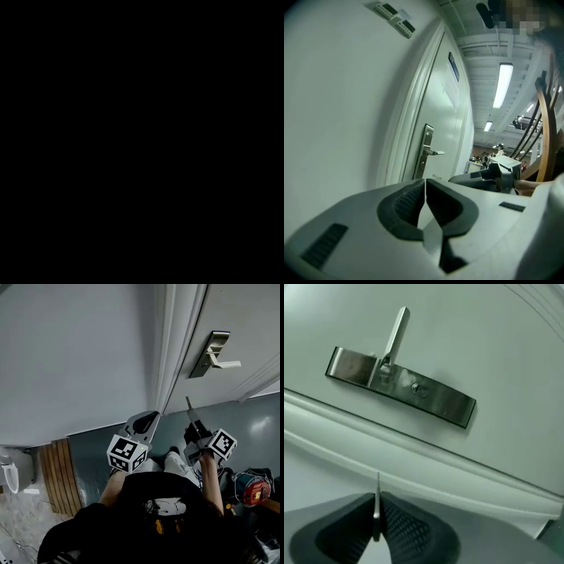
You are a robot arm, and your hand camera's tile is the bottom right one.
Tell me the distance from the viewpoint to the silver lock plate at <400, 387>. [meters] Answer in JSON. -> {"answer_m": 0.261}
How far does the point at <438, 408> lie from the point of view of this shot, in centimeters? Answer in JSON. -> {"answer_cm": 28.6}
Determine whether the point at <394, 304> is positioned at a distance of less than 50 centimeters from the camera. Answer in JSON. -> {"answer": true}
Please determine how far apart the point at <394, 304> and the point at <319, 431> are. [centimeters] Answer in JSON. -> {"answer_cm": 33.5}
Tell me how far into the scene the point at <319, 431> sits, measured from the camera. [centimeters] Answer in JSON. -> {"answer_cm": 22.4}
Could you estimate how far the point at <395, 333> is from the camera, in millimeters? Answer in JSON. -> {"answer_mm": 195}
